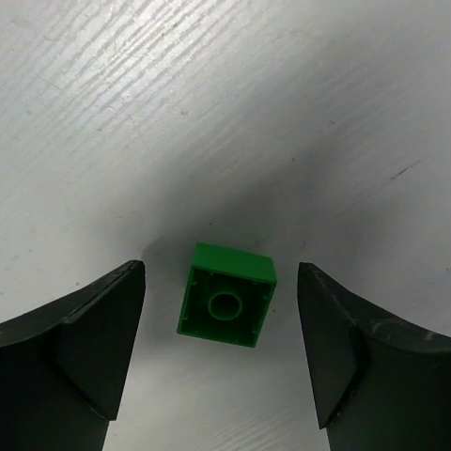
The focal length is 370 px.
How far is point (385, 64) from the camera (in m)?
0.12
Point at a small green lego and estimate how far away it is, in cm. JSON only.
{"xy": [232, 282], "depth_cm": 13.9}
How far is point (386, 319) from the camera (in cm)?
8.7
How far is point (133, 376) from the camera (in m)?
0.18
